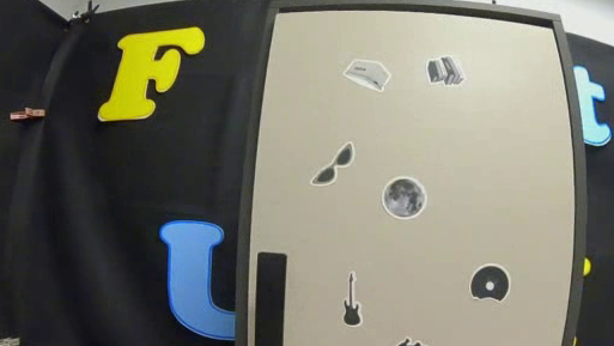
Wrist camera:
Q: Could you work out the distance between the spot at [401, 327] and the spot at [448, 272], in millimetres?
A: 84 mm.
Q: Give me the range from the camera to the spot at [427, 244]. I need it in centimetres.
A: 39 cm.
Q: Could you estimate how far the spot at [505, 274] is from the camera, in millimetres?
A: 362 mm.
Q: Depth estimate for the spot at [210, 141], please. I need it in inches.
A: 36 in.
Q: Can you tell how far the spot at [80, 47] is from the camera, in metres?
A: 1.07 m.
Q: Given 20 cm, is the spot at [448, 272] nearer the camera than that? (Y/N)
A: N.
